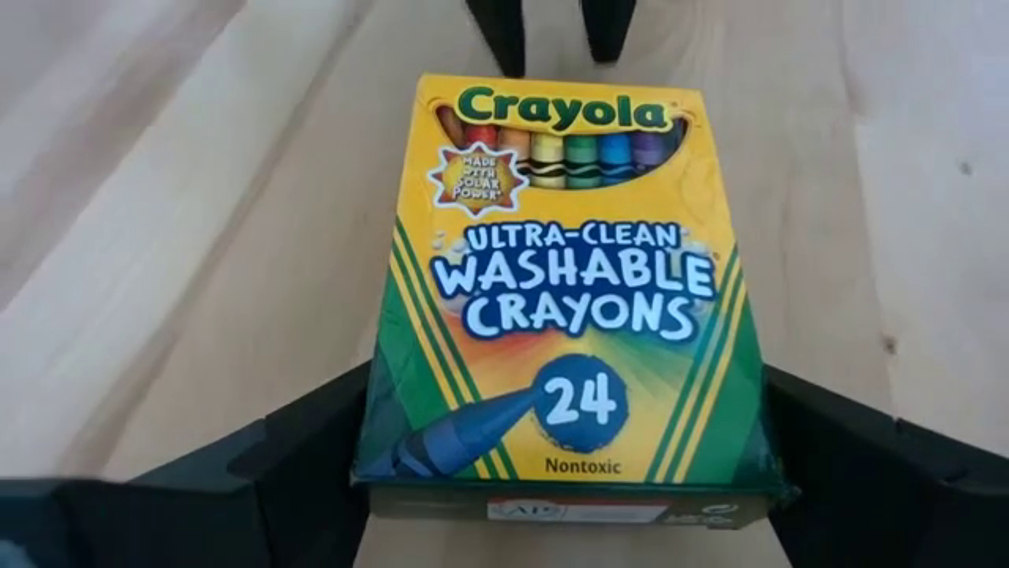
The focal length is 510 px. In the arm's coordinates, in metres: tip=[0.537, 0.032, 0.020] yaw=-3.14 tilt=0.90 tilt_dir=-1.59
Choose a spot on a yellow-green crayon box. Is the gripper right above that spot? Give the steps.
Yellow-green crayon box: pixel (565, 392)
Going straight down, the gripper lands at: (556, 373)
Gap right in the picture: about -0.001 m
Gap up in the picture: about -0.012 m
Picture right, in the arm's axes = (cos(yaw), sin(yaw)) = (cos(-3.14), sin(-3.14)) = (-1.000, -0.002)
Picture up, in the arm's axes = (-sin(yaw), cos(yaw)) = (0.002, -1.000)
Move = gap right * picture right + gap up * picture up = -0.001 * (-1.000, -0.002) + (-0.012) * (0.002, -1.000) = (0.001, 0.012) m
Goal = tip + move = (0.537, 0.032) + (0.001, 0.012) = (0.538, 0.044) m
Length of the move = sqrt(0.001^2 + 0.012^2) = 0.012 m
Lined up (within 0.02 m)? 0.012 < 0.02, so yes
